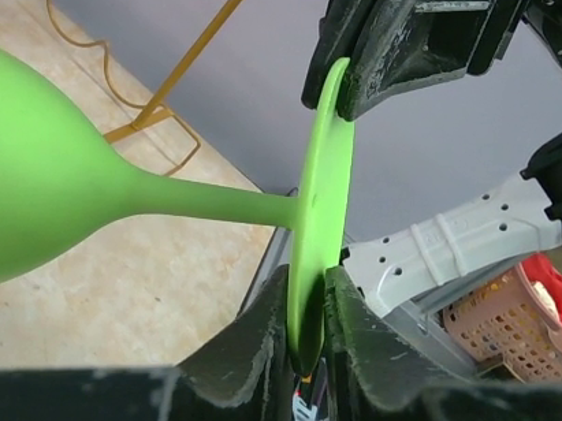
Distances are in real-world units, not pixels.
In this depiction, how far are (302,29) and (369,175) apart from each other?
0.766 ft

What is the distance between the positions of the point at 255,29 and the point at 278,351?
69.3cm

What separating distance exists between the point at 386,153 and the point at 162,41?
1.183ft

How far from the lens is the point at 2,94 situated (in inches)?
4.65

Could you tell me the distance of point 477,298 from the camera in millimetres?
866

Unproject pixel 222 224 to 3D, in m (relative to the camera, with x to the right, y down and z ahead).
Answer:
(-0.073, 0.018, 0.679)

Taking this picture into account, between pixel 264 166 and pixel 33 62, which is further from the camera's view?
pixel 264 166

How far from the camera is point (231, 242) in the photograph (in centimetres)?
67.1

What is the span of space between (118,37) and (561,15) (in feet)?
2.174

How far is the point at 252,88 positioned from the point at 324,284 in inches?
26.41

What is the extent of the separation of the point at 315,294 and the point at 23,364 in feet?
1.215

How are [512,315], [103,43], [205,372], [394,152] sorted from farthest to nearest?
[512,315], [394,152], [103,43], [205,372]

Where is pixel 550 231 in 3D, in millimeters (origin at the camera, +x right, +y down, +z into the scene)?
(225, 18, 434)

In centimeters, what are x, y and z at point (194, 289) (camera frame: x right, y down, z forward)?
(-9.3, 8.5, 58.4)

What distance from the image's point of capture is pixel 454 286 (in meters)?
0.853

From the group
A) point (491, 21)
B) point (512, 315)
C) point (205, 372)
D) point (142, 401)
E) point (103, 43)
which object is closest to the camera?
point (142, 401)

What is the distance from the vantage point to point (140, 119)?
0.591 meters

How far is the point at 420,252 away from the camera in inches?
18.60

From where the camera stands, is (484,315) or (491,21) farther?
(484,315)

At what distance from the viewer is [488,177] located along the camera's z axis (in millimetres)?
756

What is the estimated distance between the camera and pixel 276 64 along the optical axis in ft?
2.463

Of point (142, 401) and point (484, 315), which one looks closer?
point (142, 401)

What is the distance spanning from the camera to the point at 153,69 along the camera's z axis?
79.2cm
